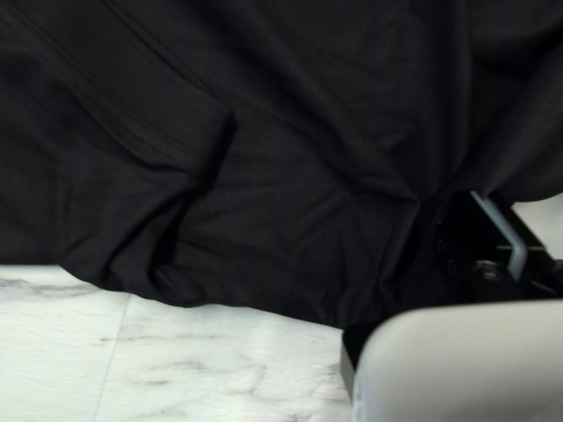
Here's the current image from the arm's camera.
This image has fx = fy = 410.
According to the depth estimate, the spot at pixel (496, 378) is 6.4 centimetres from the camera.
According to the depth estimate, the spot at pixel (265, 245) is 23.2 centimetres from the camera.
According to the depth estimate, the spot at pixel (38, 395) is 23.2 centimetres from the camera.
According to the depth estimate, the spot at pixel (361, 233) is 24.3 centimetres from the camera.
